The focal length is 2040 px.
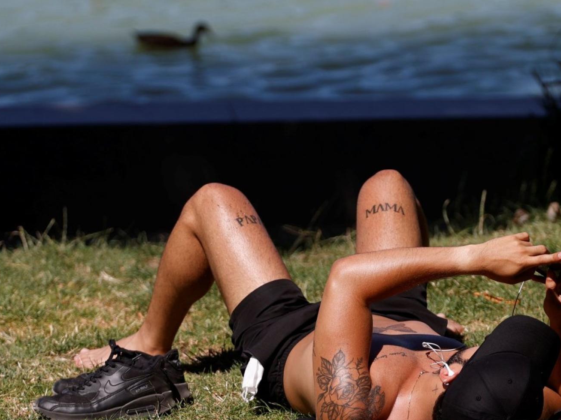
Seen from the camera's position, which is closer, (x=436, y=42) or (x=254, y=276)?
(x=254, y=276)

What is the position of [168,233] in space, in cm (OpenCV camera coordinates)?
(-70, 15, 1270)

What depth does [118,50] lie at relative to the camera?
86.4 feet

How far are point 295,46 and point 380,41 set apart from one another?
1.07m

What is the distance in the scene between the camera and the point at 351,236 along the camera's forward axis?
1207 centimetres

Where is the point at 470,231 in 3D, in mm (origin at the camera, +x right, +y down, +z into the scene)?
(1107, 124, 11907)

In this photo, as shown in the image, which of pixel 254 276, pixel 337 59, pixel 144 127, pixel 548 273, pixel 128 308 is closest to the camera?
pixel 548 273

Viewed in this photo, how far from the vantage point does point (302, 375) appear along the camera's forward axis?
22.4ft

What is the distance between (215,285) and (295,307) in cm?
328

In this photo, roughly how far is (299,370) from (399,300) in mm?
925

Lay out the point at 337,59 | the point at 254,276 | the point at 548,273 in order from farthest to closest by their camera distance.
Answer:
the point at 337,59
the point at 254,276
the point at 548,273

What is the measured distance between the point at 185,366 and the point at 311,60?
1546 cm

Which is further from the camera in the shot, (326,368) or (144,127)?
(144,127)

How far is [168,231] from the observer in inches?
504

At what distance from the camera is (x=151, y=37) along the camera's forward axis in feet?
80.9

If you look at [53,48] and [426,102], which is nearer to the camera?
[426,102]

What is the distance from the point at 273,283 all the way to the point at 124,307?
255 centimetres

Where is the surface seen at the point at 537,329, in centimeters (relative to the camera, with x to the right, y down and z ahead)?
(77, 36, 611)

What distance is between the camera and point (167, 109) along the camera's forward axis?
13.1 m

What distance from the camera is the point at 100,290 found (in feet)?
34.0

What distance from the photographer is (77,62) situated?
24.8 m

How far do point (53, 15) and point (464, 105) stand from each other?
61.0 feet

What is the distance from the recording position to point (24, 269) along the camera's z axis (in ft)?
35.7
